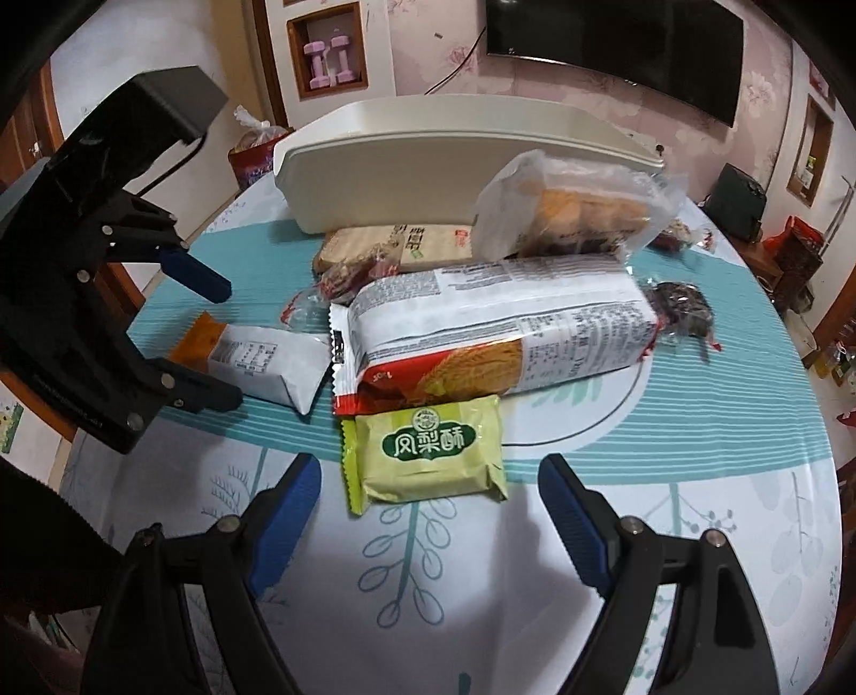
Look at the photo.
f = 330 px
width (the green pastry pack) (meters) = 0.039
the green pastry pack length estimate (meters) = 0.067
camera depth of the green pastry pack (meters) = 0.128
